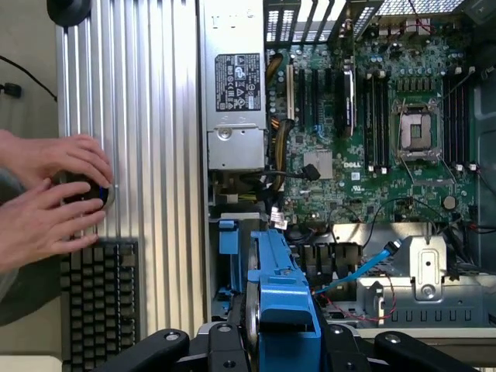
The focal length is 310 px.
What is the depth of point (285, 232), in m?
0.496
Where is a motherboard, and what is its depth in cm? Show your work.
Position in the image: (407, 151)
Endpoints: (367, 37), (377, 220)
Size in pixels = √((377 − 367)² + (220 − 37)²) = 183 px
True size ≈ 29.2 cm
Depth = focal length × true size ÷ size in pixels = 310 × 29.2 ÷ 183 = 49.5 cm
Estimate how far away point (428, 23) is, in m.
0.444
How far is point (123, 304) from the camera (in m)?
0.492
